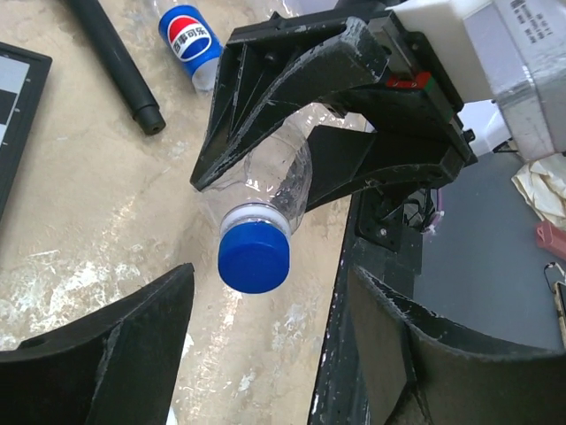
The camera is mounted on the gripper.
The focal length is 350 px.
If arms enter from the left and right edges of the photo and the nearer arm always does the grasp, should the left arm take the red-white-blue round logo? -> Yes
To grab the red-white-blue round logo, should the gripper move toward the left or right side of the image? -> Left
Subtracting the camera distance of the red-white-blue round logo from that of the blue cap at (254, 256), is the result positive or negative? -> Negative
